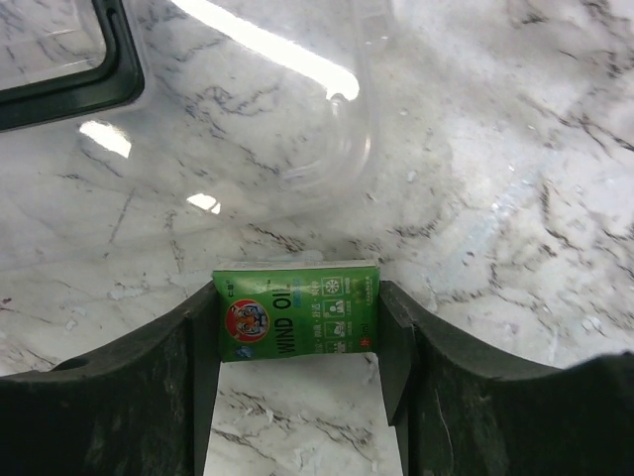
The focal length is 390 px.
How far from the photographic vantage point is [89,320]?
0.541 feet

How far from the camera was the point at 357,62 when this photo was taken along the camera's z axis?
138 millimetres

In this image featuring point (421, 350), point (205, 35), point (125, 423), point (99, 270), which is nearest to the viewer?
point (125, 423)

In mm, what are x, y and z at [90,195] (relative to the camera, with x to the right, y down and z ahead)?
(-90, -17, 152)

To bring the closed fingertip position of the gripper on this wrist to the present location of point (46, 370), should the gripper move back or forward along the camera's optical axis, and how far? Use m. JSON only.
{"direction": "forward", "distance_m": 0.022}

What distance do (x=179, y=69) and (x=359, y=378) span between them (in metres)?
0.142

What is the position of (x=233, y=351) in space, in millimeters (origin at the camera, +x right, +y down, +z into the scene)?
(-29, 38, 132)

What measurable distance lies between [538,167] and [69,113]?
164 millimetres

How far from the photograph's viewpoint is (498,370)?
0.064 m

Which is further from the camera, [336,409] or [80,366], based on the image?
[336,409]

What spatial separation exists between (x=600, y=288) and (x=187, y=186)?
0.559ft

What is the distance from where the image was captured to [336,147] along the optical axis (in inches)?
5.73

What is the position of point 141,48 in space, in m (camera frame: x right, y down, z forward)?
(-0.064, -0.069, 0.139)

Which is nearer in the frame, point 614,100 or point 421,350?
point 421,350

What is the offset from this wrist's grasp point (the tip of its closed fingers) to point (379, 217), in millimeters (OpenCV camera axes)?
(30, -27, 3)

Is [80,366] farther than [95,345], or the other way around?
[95,345]

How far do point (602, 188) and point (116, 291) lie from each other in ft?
0.649

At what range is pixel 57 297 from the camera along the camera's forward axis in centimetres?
16.3

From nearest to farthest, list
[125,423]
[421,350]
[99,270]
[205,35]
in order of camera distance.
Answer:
[125,423] < [421,350] < [205,35] < [99,270]

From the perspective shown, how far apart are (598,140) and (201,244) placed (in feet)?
0.513

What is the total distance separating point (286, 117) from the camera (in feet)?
0.470

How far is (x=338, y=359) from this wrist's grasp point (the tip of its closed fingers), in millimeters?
41

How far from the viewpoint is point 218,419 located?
0.176m

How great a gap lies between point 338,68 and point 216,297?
9.1 cm

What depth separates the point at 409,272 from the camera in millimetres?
157

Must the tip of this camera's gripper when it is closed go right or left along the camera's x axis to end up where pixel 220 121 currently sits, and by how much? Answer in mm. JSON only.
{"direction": "left", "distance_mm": 30}

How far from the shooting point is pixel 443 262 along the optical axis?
0.511 feet
